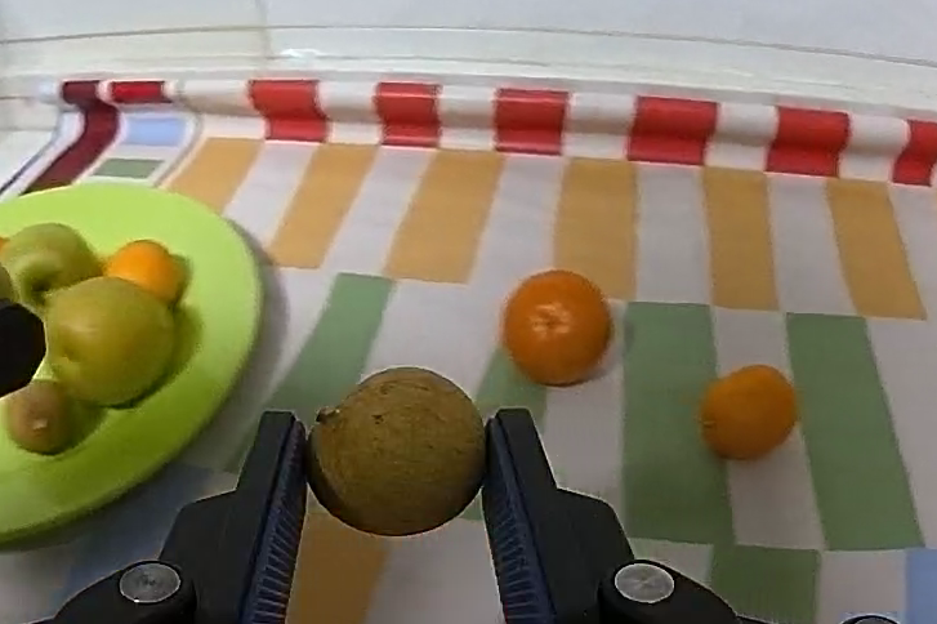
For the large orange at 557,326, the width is 0.041 meters.
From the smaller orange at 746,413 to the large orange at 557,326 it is 0.074 meters.
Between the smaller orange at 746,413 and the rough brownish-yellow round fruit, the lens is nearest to the rough brownish-yellow round fruit.
